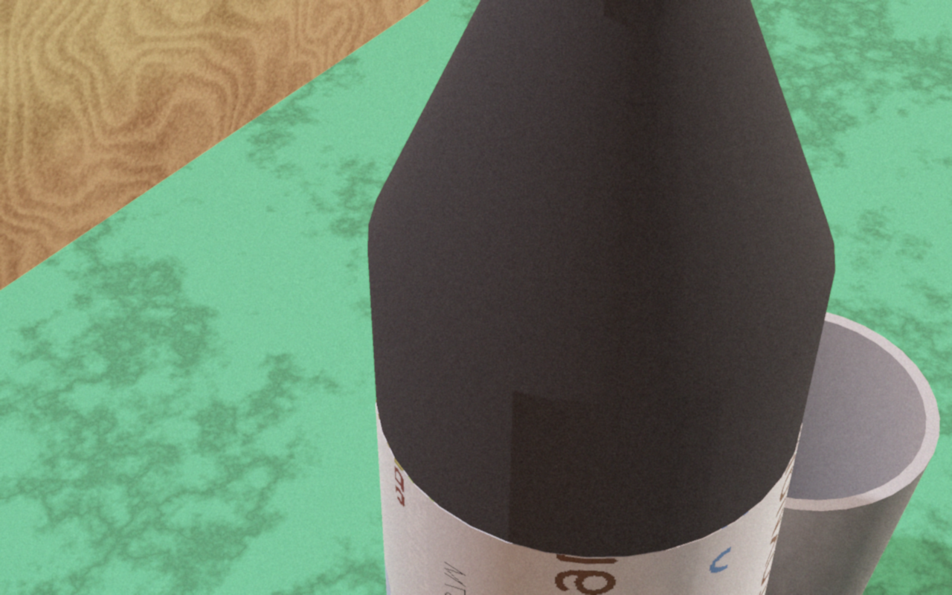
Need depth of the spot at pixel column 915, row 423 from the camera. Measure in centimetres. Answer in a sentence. Along the camera's viewing axis, the spot at pixel column 915, row 423 is 35.7 centimeters out.
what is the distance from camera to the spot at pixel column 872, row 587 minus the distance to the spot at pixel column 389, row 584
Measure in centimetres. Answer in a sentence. Along the viewing axis, the spot at pixel column 872, row 587 lies beyond the spot at pixel column 389, row 584 by 12.9 centimeters.
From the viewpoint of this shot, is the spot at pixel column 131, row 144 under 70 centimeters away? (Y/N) Y
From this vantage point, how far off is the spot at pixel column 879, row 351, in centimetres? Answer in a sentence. Seen from the camera, the spot at pixel column 879, row 351 lies at a depth of 36.7 centimeters.
